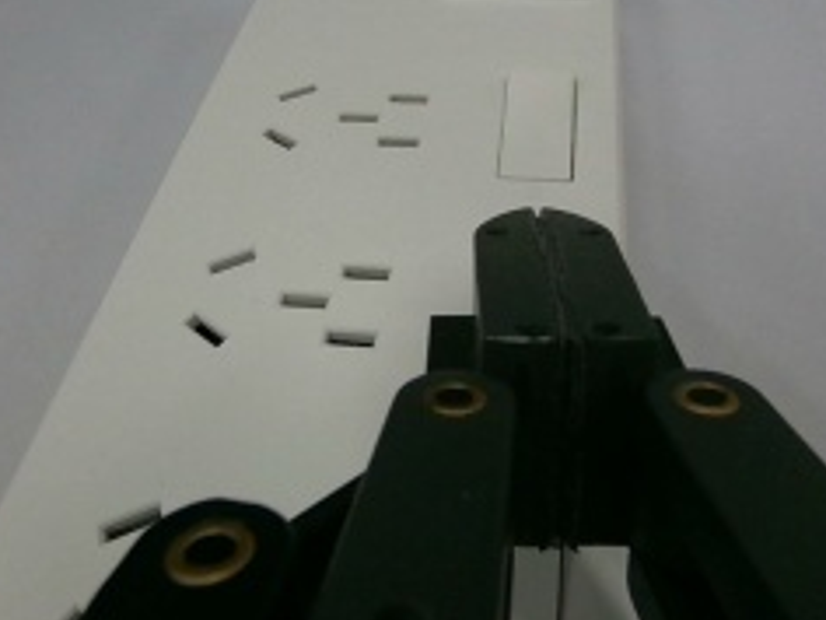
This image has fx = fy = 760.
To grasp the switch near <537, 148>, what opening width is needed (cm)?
1.3

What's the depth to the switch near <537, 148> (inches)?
5.6

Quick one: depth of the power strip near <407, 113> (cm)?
15.0

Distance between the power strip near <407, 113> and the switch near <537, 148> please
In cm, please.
2.7

